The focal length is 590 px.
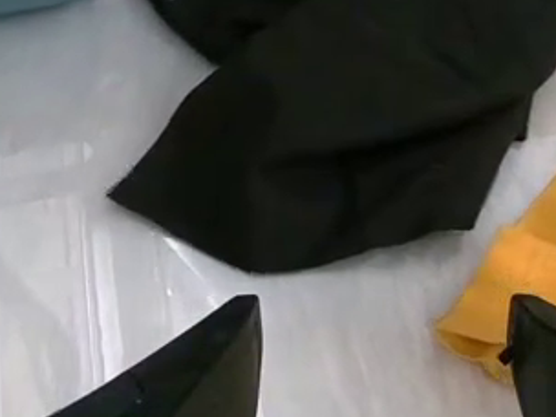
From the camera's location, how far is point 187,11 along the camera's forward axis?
0.967 feet

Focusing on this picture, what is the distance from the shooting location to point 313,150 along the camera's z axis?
0.22 m

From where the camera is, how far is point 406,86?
23.9 cm

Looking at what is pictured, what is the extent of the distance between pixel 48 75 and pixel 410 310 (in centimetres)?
19.6

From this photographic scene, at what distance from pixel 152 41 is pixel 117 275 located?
0.13 m

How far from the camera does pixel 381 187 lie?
9.30 inches

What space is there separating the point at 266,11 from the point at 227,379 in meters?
0.23

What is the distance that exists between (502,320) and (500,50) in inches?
4.87

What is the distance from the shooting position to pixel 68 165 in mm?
258

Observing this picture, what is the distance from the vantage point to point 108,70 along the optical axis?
287mm

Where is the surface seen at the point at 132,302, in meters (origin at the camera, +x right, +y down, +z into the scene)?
(-0.053, 0.035, 0.224)

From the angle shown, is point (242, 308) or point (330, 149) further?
point (330, 149)

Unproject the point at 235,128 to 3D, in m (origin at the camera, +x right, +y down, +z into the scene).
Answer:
(-0.016, -0.031, 0.233)

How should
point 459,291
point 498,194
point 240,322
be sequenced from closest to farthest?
point 240,322
point 459,291
point 498,194

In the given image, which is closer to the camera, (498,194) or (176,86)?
(498,194)

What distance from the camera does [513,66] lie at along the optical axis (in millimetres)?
246

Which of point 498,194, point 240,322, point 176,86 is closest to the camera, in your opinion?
point 240,322

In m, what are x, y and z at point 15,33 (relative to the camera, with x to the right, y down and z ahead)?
(-0.126, -0.084, 0.300)

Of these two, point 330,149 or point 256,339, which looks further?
point 330,149

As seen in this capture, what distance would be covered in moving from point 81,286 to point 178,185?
52mm

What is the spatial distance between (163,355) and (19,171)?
0.20 m

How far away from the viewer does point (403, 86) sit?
9.40 inches

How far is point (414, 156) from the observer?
0.784ft
